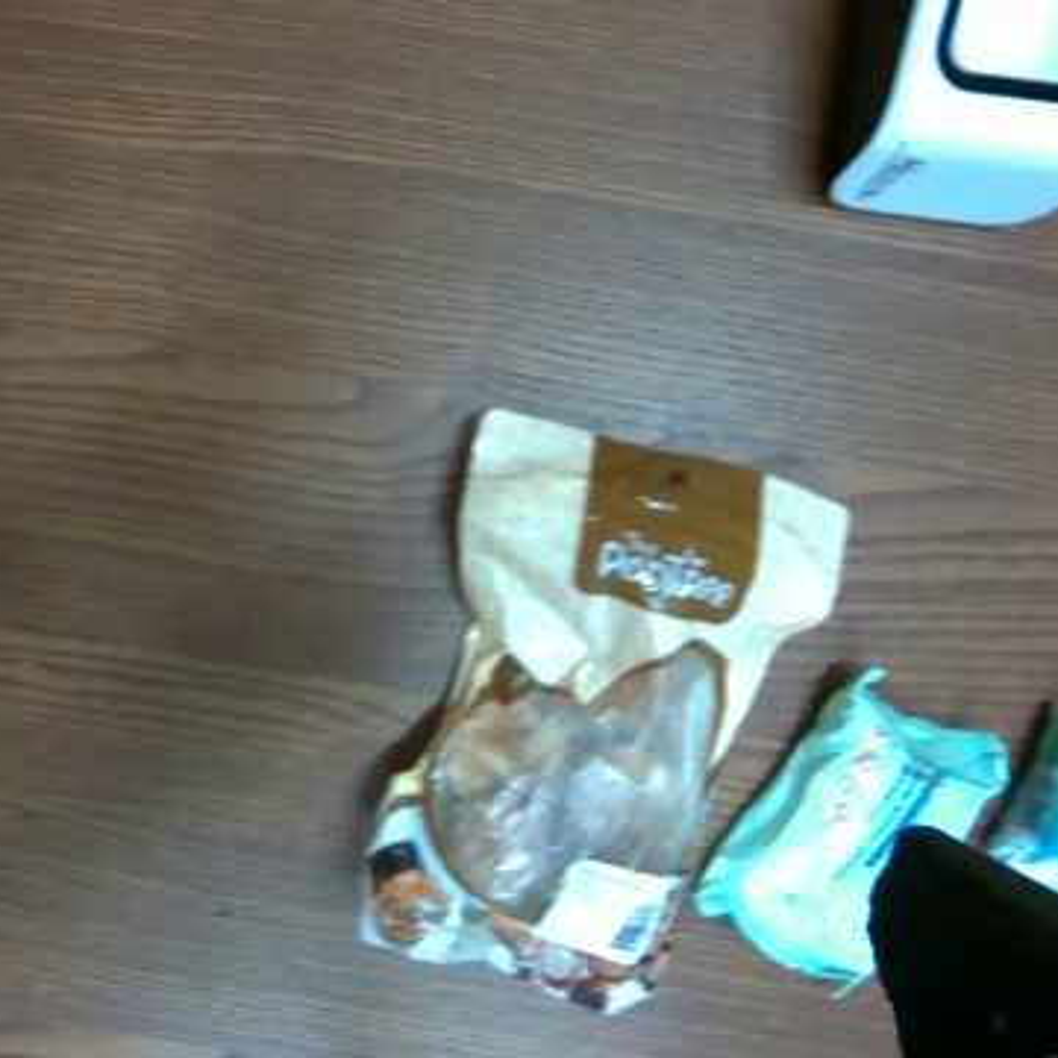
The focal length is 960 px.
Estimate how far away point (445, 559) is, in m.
0.395
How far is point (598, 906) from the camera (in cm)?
36.5
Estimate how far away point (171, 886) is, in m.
0.396
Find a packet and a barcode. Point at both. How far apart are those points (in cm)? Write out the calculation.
Packet: at (650, 559), depth ≈ 34.9 cm
Barcode: at (645, 915), depth ≈ 37.2 cm
Gap in the image plane ≈ 14.0 cm
Depth gap = 37.2 - 34.9 = 2.3 cm
Total distance = √(gap in the image plane² + depth gap²) = √(14.0² + 2.3²) = 14.2 cm
